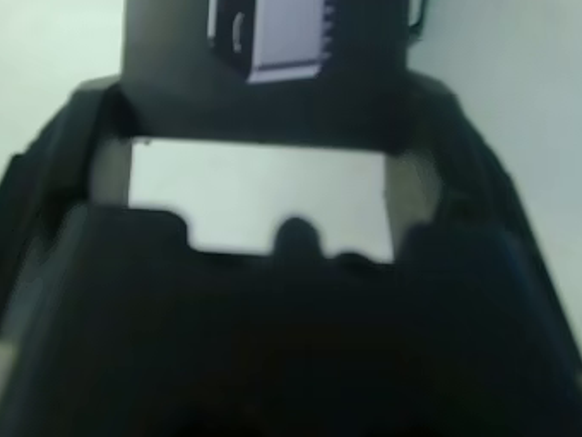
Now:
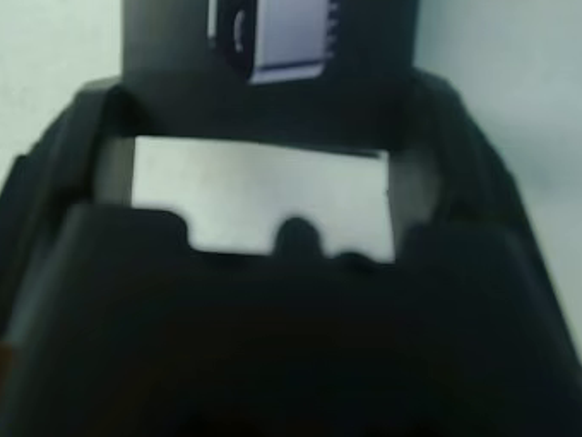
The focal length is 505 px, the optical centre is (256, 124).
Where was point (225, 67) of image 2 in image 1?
moved
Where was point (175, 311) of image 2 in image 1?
on the gripper
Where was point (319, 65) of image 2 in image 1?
moved
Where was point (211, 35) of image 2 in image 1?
moved
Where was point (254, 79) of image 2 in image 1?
moved
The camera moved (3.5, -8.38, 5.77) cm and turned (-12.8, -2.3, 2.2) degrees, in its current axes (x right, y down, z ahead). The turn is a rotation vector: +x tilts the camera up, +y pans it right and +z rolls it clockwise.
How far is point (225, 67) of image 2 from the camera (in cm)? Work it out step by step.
In image 1: it moved, so can't triangulate
Depth by eye ≈ 10.0 cm
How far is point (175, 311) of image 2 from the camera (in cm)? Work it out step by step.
In image 1: it moves with the camera, so can't triangulate
Depth by eye ≈ 4.8 cm
